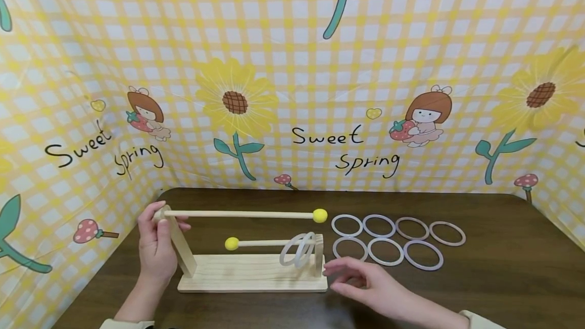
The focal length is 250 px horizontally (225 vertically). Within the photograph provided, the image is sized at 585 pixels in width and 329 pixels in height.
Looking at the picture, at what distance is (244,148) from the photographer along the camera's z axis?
2.044 ft

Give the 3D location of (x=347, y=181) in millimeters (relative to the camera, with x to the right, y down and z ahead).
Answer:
(149, 52, 683)

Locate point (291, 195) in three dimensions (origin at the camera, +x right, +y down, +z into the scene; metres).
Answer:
(-0.004, 0.100, 0.722)

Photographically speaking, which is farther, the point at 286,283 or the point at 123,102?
the point at 123,102

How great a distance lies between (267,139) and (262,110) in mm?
83

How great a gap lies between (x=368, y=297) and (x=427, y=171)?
1.386ft

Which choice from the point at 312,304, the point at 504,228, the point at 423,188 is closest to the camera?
the point at 312,304

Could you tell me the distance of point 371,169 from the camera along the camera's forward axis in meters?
0.643

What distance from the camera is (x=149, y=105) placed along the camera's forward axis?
558 mm

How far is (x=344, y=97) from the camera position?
1.621ft

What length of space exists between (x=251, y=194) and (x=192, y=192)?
174 millimetres

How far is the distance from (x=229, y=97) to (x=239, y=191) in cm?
33.1

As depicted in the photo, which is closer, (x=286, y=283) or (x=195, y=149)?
(x=286, y=283)

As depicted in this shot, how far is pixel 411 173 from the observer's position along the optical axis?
64.8 cm

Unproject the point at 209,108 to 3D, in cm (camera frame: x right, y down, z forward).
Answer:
(-19.0, -14.2, 56.7)

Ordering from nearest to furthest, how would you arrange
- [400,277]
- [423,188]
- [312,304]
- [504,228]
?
[312,304] < [400,277] < [504,228] < [423,188]

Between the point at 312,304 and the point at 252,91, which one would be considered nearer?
the point at 312,304

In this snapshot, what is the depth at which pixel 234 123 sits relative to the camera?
0.572 metres

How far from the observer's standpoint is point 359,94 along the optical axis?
0.490 metres

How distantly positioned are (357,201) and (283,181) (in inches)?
8.28

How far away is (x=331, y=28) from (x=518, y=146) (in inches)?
21.51

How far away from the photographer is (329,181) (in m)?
0.687

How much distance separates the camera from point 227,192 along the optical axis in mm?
740
